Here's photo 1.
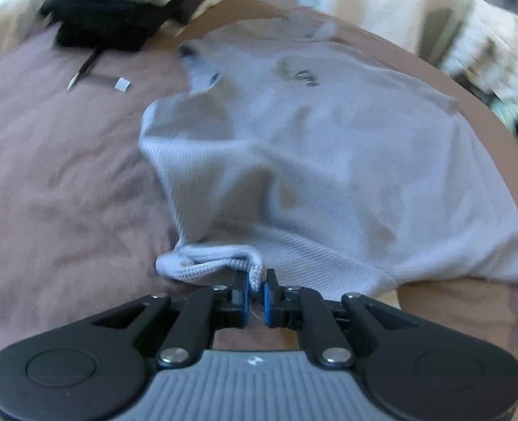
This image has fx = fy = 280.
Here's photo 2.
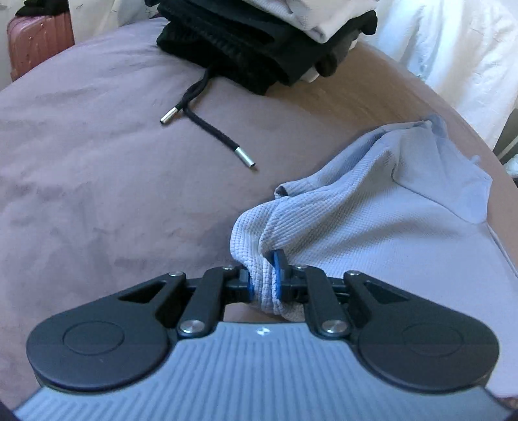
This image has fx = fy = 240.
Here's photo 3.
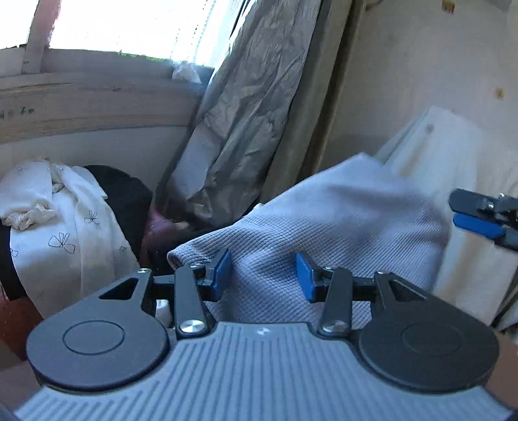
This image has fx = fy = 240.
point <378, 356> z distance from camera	2.0 in
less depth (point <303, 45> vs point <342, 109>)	point <303, 45>
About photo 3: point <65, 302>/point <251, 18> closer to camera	point <65, 302>
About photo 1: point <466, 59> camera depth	32.8 in
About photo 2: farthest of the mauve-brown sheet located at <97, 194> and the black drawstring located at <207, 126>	the black drawstring
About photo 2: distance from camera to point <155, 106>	7.8 in
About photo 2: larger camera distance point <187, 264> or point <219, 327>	point <187, 264>
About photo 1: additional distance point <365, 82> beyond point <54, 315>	10.0 in
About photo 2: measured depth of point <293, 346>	2.2 in
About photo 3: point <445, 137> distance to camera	25.0 in
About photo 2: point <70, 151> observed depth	5.9 in
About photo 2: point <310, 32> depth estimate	7.7 in
